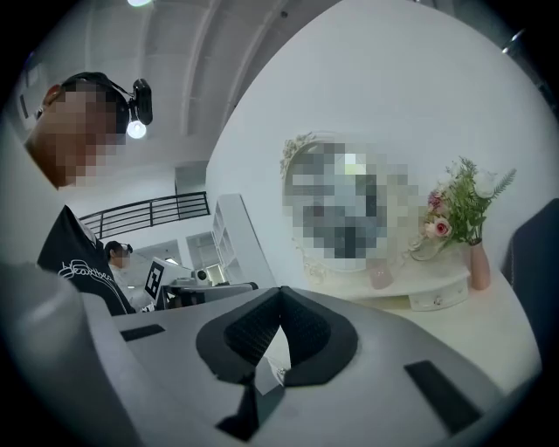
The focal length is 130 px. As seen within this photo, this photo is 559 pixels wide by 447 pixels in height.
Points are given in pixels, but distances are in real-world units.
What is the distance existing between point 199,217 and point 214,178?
137.6 centimetres

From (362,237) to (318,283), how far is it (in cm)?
36.5

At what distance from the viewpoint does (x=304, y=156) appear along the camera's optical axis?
0.630 metres

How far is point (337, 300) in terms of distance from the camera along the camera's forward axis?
7.9 centimetres

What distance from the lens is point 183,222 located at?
9.324ft

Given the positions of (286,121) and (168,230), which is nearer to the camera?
(286,121)

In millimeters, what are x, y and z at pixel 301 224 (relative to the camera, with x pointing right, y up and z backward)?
(123, -13, -751)

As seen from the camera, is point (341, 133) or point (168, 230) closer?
point (341, 133)

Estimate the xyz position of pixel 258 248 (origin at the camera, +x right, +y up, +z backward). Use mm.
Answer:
(-204, -248, -1238)

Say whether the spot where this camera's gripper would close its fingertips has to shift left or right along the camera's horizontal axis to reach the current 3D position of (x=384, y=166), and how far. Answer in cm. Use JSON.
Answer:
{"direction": "right", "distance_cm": 35.0}

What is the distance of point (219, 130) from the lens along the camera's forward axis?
12.994 feet

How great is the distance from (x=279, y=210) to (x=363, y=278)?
0.630 m

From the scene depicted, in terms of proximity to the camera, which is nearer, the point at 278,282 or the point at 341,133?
the point at 341,133

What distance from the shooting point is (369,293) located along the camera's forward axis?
1.410ft

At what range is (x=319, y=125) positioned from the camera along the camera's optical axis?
0.495 metres

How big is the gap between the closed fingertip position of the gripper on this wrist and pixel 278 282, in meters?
1.104

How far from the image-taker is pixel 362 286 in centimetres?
46.8

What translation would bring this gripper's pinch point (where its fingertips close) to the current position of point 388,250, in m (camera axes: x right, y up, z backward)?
(0.391, -0.046, -0.283)

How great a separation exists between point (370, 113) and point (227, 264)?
180.7cm

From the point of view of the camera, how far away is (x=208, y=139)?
3.996 metres

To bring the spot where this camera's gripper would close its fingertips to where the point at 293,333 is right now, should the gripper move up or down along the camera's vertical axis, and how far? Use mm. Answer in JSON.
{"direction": "down", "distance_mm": 31}

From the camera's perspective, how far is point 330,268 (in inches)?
24.05

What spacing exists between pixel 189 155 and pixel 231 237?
4.663 m

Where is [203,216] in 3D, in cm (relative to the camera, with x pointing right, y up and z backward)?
(-198.1, 16.7, -314.6)

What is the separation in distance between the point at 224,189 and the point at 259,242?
111.9 centimetres

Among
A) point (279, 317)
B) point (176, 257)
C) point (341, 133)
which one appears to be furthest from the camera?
point (176, 257)

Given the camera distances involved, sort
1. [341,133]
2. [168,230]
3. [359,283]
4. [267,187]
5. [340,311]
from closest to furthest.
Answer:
[340,311] → [341,133] → [359,283] → [267,187] → [168,230]
